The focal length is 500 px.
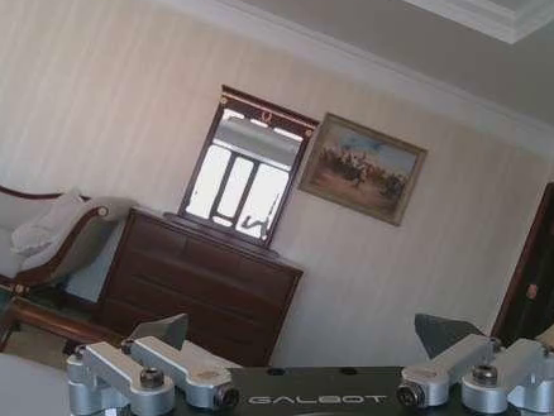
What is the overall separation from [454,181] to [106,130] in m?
2.584

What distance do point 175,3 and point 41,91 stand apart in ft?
3.780

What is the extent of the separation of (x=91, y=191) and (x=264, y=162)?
1263mm

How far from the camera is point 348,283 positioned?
12.124 feet

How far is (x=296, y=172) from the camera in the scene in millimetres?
3643

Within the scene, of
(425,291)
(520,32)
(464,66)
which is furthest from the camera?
(425,291)

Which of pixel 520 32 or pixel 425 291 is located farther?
pixel 425 291

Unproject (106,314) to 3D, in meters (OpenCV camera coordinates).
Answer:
(-1.074, 0.670, 3.130)

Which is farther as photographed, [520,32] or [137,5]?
[137,5]

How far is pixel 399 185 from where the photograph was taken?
12.153 ft

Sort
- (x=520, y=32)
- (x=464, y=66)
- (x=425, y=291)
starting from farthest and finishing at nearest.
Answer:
1. (x=425, y=291)
2. (x=464, y=66)
3. (x=520, y=32)

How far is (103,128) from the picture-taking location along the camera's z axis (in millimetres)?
3580

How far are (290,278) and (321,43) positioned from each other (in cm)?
173.1

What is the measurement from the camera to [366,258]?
12.145 feet

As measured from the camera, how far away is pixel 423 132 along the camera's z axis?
12.195ft

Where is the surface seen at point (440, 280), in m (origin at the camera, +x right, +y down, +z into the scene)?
(1.224, 0.540, 3.734)

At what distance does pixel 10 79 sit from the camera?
3.530 metres

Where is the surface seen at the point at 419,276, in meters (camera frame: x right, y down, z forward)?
(1.060, 0.510, 3.725)

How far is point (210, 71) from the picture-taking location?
3.625 m

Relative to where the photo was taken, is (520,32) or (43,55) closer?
(520,32)

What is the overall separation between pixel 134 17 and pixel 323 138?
161.9cm

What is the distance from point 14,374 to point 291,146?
8.263 ft

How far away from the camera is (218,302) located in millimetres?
3170
